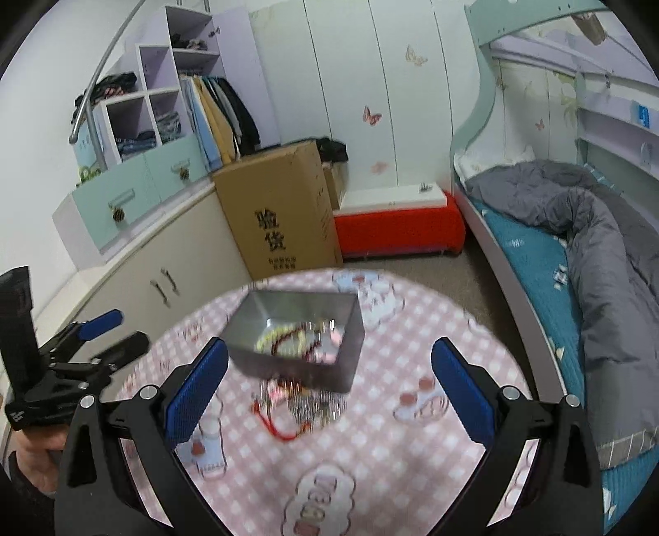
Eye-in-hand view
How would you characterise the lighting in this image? Bright and fairly even.
Depth check: is the point at x=362, y=128 in front of the point at x=112, y=261 from the camera's point of view? no
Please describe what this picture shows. The picture shows a bedroom in which a gripper is positioned over a round table holding an open grey box and a pile of jewellery, with a bed to the right and cabinets and hanging clothes to the left.
Which has the larger distance to the camera, the point at x=319, y=76 or the metal box located at x=305, y=330? the point at x=319, y=76
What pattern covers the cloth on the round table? The cloth has a pink and white checked pattern with cartoon-like motifs.
please estimate depth for the point at x=295, y=205
(in meters) approximately 1.070m
Depth reading at the point at x=409, y=456? (in meters) approximately 0.175m
